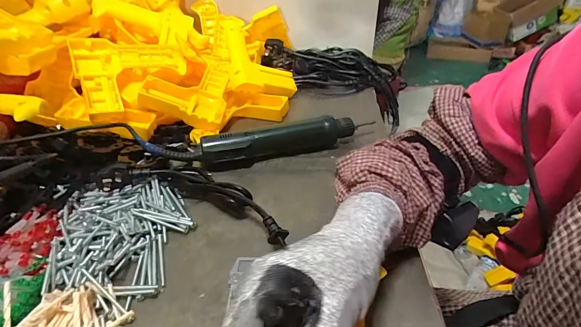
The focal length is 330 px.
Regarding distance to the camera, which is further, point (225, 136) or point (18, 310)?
point (225, 136)

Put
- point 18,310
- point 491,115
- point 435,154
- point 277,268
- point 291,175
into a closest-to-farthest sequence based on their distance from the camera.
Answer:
point 277,268
point 18,310
point 491,115
point 435,154
point 291,175

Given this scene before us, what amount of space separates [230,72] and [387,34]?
784 millimetres

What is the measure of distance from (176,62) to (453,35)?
2.543 m

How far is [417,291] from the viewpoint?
0.289m

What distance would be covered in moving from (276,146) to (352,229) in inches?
9.36

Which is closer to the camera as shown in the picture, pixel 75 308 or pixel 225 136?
pixel 75 308

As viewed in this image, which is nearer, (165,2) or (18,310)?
(18,310)

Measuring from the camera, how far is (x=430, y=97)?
1.990 meters

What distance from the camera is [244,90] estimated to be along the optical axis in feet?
1.796

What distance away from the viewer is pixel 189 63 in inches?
21.41

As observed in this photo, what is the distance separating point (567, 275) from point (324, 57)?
1.692 feet

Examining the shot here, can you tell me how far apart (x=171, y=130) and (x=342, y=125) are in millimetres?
249

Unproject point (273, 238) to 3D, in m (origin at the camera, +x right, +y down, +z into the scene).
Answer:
(-0.016, 0.071, 0.314)

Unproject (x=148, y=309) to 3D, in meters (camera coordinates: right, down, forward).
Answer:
(-0.122, 0.126, 0.288)

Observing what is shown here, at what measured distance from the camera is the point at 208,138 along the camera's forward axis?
0.434 metres

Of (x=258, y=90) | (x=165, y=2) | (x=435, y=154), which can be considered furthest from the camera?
(x=165, y=2)

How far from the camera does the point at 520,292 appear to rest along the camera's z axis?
359 mm

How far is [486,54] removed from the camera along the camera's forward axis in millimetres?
2329

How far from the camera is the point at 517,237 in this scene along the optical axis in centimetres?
33.6

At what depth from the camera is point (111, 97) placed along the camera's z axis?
18.59 inches

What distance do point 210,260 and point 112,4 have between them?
0.485 metres

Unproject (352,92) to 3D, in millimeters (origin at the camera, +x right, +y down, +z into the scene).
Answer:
(113, -130, 614)
